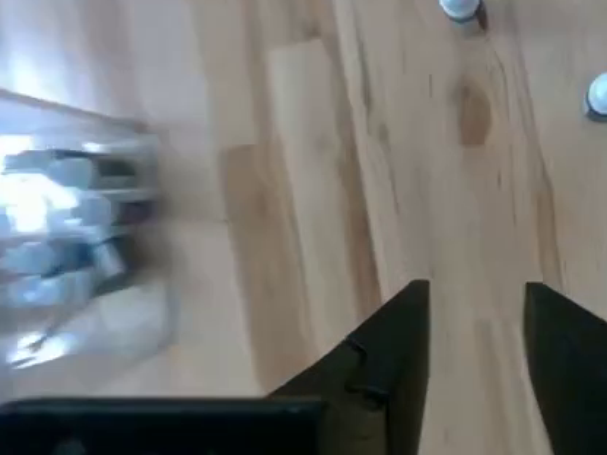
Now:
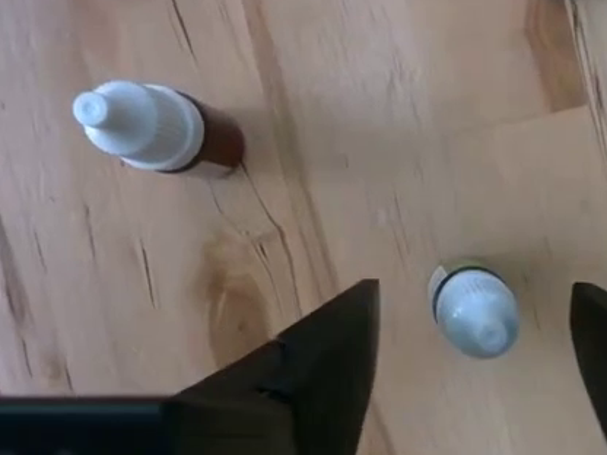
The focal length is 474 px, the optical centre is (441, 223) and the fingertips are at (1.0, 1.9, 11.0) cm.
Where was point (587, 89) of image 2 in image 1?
out of view
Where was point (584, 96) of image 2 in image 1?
out of view
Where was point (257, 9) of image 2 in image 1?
out of view
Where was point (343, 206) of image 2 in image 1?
[538, 52]
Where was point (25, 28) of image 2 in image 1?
out of view
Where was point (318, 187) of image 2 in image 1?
[525, 42]
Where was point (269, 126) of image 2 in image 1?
[500, 6]
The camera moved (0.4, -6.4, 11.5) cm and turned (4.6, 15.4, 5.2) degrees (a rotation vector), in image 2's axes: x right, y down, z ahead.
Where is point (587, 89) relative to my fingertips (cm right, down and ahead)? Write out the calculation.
In image 1: out of view, so can't triangulate
Depth ≈ 13.6 cm
Right of the camera = (x - centre x) · depth / focal length = (587 - 441) · 13.6 / 474 = 4.2 cm
Down from the camera = (y - centre y) · depth / focal length = (89 - 223) · 13.6 / 474 = -3.8 cm
From the fingertips = (right, down, depth) - fingertips = (4.2, -3.8, 13.6) - (1.0, 1.9, 11.0) = (3.2, -5.7, 2.6) cm
If I closed now, would that point be between the fingertips? no
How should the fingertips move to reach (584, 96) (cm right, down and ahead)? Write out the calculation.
In image 1: out of view, so can't triangulate
Depth ≈ 13.7 cm
Right of the camera = (x - centre x) · depth / focal length = (584 - 441) · 13.7 / 474 = 4.1 cm
Down from the camera = (y - centre y) · depth / focal length = (96 - 223) · 13.7 / 474 = -3.7 cm
From the fingertips = (right, down, depth) - fingertips = (4.1, -3.7, 13.7) - (1.0, 1.9, 11.0) = (3.1, -5.6, 2.7) cm
If I closed now, would that point be between the fingertips? no
